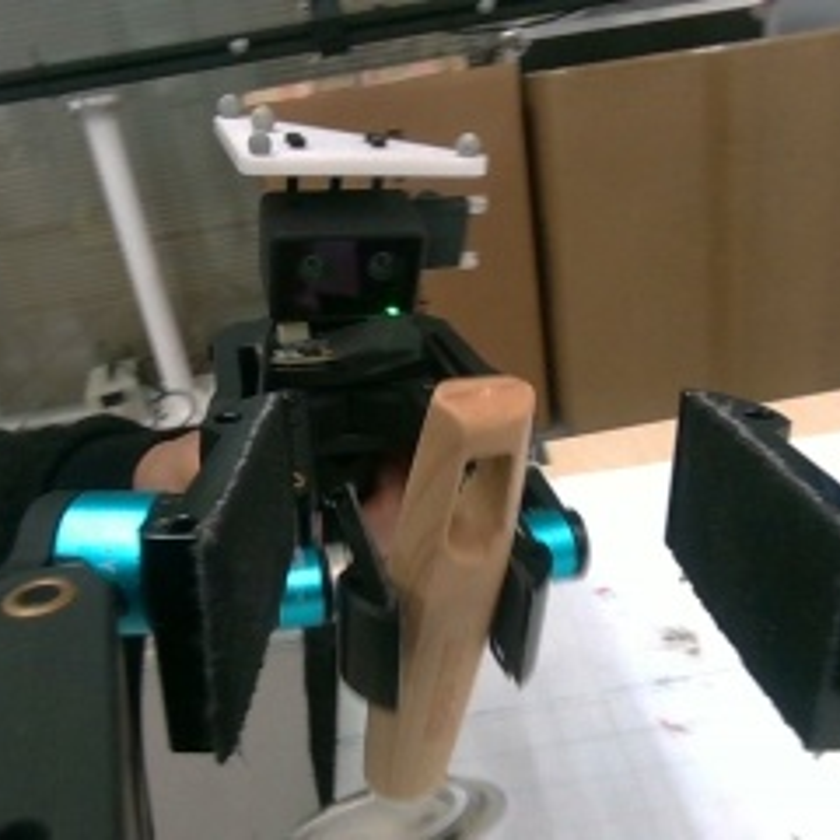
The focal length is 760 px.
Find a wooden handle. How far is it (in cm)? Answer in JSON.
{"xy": [439, 498], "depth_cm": 12.0}
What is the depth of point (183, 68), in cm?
102.0
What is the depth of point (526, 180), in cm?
171.5
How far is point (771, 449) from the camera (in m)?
0.081
